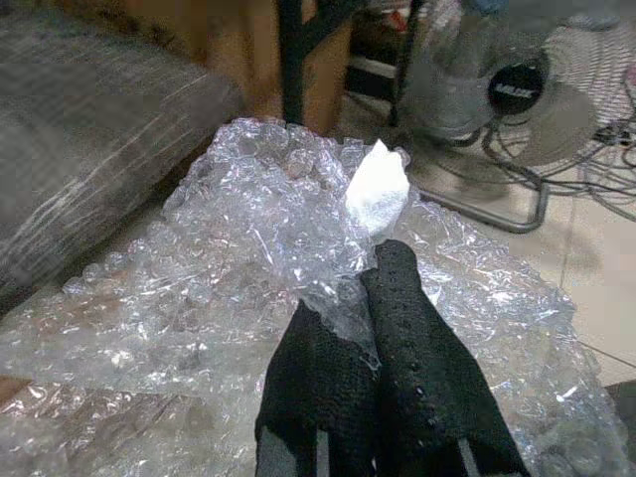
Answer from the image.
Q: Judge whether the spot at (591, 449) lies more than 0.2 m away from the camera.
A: no
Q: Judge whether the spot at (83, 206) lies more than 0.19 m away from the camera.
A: yes
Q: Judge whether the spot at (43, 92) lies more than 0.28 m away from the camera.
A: yes
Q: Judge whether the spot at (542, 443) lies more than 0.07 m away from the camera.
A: yes
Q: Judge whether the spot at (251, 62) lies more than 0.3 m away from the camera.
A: yes
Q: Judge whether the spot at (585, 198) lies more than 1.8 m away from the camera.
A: no
